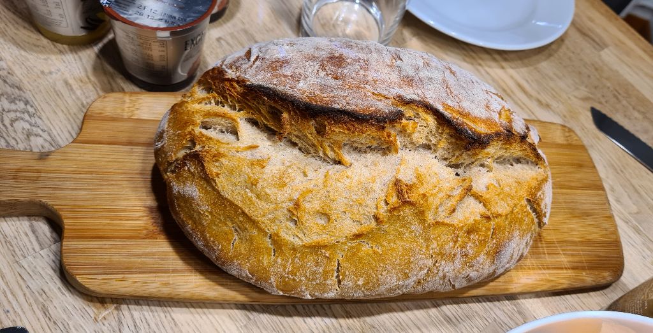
- the round sourdough loaf at (351,171) z distance from camera: 0.501 meters
- the spot at pixel (134,10) z-depth: 0.562 meters
- the spot at pixel (513,250) depth from viewpoint: 0.534 meters
- the spot at pixel (100,160) observed depth: 0.553 meters
